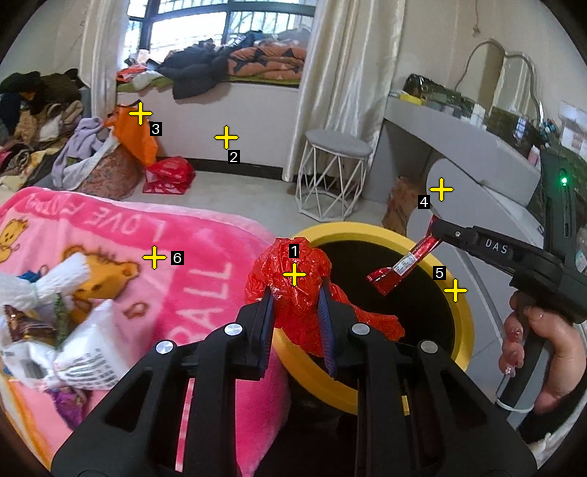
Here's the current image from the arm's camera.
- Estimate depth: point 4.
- 0.623 m
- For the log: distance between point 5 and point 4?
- 0.507 m
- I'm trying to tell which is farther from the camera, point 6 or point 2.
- point 2
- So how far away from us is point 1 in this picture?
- 0.114 m
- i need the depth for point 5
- 0.254 m
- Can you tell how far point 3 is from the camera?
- 1.009 m
